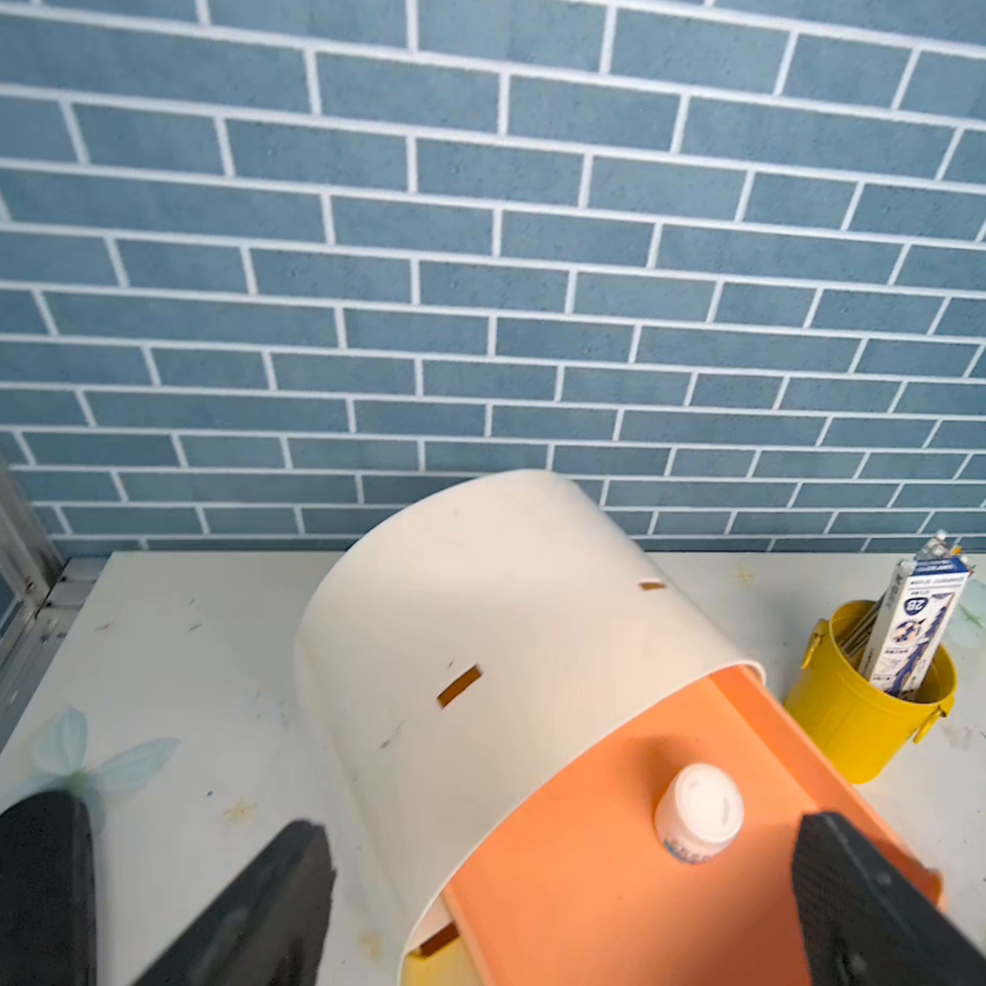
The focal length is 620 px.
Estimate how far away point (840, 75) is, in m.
0.441
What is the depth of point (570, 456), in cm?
62.2
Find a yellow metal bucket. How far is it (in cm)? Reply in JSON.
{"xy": [861, 724], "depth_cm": 47.9}
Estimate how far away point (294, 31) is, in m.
0.388
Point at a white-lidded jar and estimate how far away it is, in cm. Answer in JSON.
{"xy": [703, 800], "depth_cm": 28.3}
